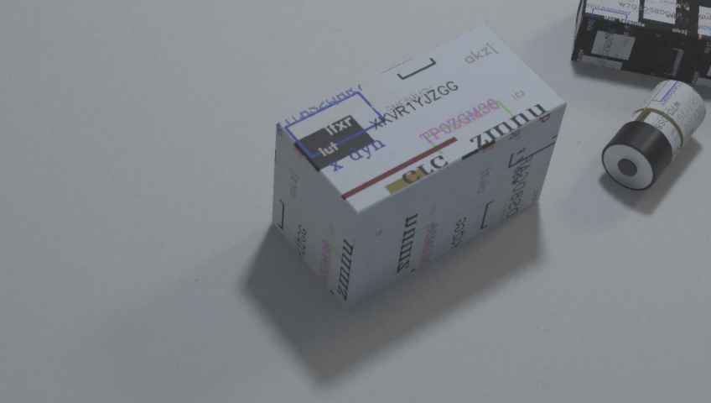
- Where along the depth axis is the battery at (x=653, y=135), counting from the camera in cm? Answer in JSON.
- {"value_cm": 72.8}
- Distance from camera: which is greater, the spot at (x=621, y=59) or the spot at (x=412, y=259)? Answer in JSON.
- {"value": "spot at (x=621, y=59)"}
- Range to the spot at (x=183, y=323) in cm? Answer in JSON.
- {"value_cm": 66.8}
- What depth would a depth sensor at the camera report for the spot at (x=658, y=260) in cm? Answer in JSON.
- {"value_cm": 71.6}
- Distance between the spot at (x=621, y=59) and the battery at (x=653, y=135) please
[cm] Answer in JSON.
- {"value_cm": 8.4}
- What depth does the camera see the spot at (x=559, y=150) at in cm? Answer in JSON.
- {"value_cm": 75.9}
